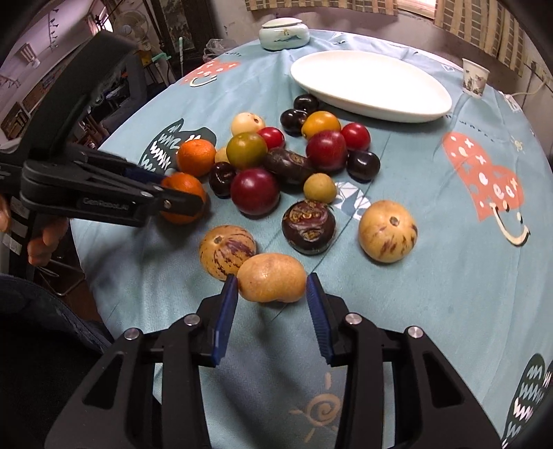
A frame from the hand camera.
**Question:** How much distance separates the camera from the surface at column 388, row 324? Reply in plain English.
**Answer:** Estimated at 12.3 centimeters.

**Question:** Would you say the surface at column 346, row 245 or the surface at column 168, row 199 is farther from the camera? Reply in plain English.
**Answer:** The surface at column 346, row 245 is farther.

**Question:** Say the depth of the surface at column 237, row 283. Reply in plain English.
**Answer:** That's 11.4 centimeters.

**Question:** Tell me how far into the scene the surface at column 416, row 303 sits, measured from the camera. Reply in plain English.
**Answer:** Roughly 12.5 centimeters.

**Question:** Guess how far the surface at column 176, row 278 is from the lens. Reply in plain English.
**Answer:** It's 16.5 centimeters away.

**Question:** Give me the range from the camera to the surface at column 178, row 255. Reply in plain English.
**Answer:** It's about 17.6 centimeters away.

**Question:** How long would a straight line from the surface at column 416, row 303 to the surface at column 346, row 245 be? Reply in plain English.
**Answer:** About 7.4 centimeters apart.

